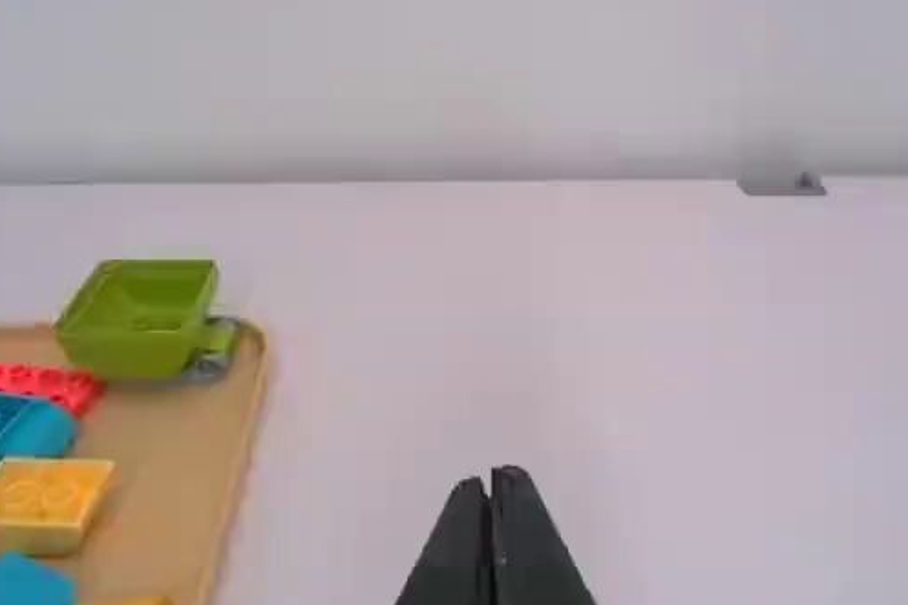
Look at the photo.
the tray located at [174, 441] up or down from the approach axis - down
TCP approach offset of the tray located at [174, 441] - 0.19 metres
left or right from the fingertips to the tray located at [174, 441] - left
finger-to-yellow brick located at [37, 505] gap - 0.27 metres
